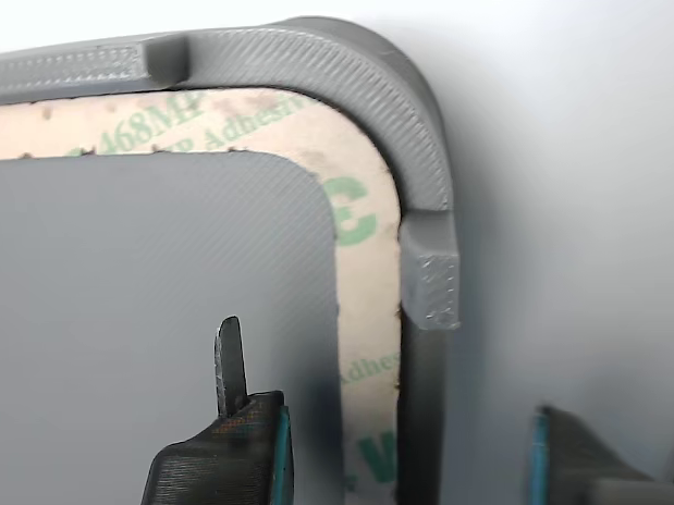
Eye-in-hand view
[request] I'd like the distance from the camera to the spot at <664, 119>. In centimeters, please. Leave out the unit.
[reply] 16.4
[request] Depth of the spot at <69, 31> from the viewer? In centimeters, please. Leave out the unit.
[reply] 17.3
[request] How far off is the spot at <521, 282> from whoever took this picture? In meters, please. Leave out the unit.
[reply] 0.183
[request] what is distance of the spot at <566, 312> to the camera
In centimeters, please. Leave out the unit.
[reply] 18.5
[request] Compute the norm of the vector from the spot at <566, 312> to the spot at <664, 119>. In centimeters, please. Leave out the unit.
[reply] 5.7
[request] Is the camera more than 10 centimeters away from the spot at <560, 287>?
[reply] Yes
